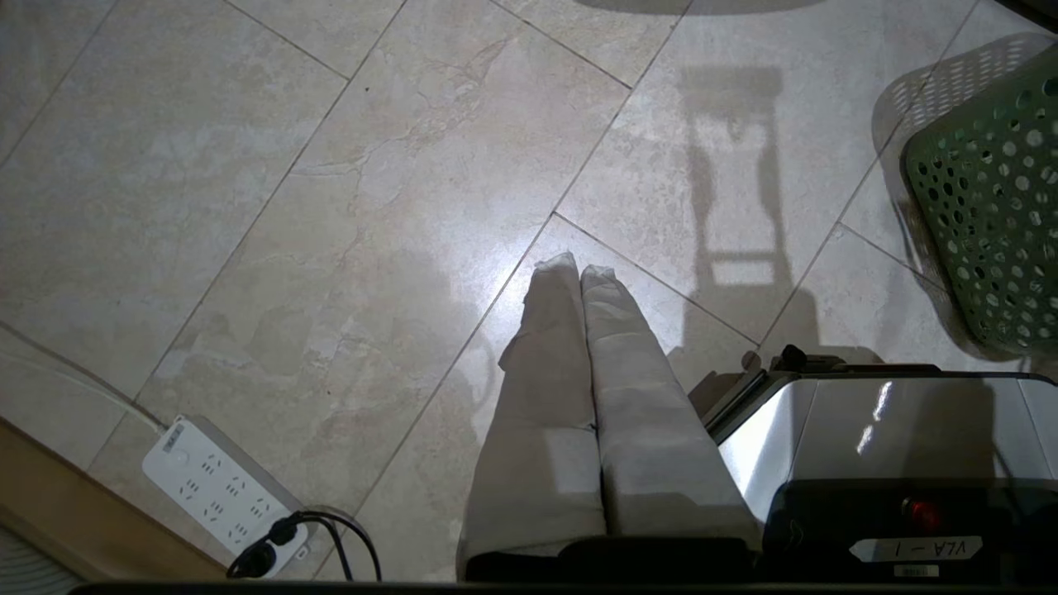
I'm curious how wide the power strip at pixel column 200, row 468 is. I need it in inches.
4.0 in
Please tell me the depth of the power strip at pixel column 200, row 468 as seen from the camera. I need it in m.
0.684 m
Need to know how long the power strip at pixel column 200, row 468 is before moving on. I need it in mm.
183 mm
